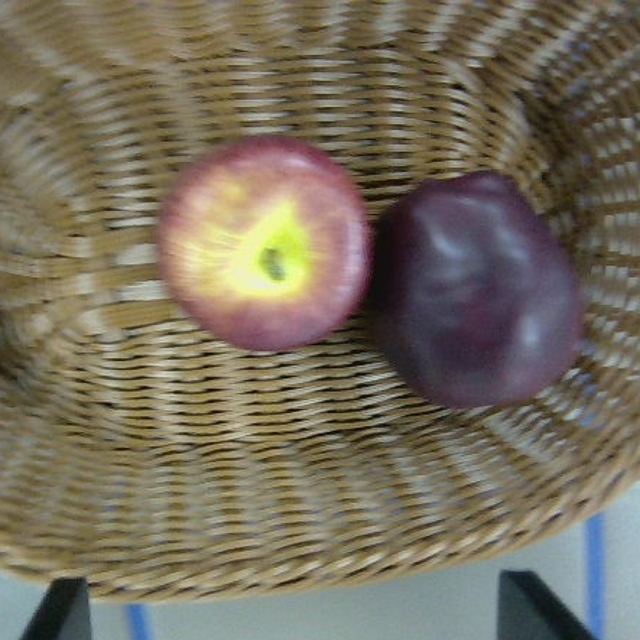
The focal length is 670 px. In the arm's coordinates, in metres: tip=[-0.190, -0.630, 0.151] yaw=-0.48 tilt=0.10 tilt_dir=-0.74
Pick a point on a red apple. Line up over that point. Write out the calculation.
Red apple: at (263, 234)
Going straight down, the gripper lands at: (235, 433)
Gap right in the image ~ 0.005 m
Gap up in the image ~ 0.085 m
Image right, in the arm's axes = (cos(yaw), sin(yaw)) = (cos(-0.48), sin(-0.48)) = (0.887, -0.462)
Image up, in the arm's axes = (-sin(yaw), cos(yaw)) = (0.462, 0.887)
Move = gap right * image right + gap up * image up = 0.005 * (0.887, -0.462) + 0.085 * (0.462, 0.887) = (0.044, 0.073) m
Goal = tip + move = (-0.190, -0.630) + (0.044, 0.073) = (-0.146, -0.557) m
Length of the move = sqrt(0.044**2 + 0.073**2) = 0.085 m
Lined up already (within 0.02 m)? 0.085 >= 0.02, so no
